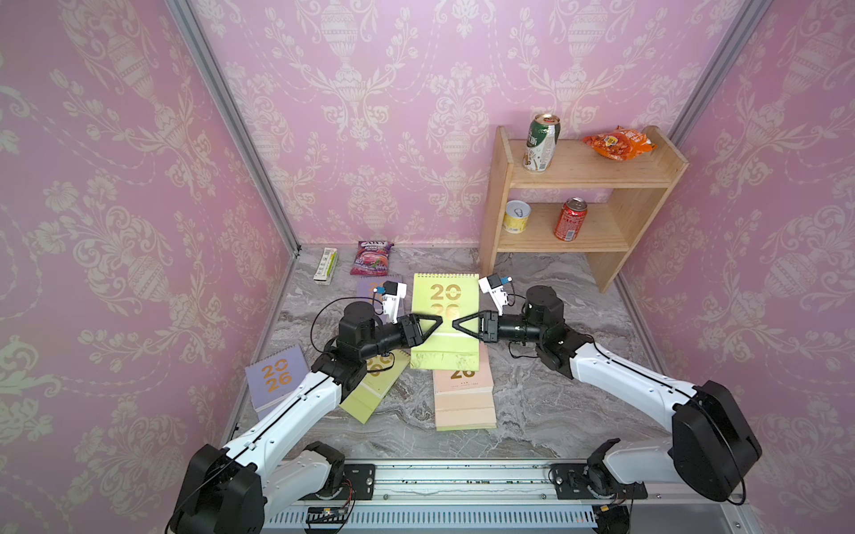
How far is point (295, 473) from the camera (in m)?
0.557
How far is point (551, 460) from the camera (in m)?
0.793
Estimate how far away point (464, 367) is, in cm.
72.0
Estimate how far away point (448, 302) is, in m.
0.742
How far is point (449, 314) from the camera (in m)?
0.742
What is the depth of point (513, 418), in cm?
84.6
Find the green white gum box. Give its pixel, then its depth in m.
(324, 271), 1.095 m
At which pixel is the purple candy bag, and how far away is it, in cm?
(371, 259), 114.6 cm
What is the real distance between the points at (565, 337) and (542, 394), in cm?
31.6
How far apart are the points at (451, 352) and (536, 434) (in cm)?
32.9
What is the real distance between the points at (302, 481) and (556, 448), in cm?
57.6
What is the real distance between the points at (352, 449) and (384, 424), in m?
0.092
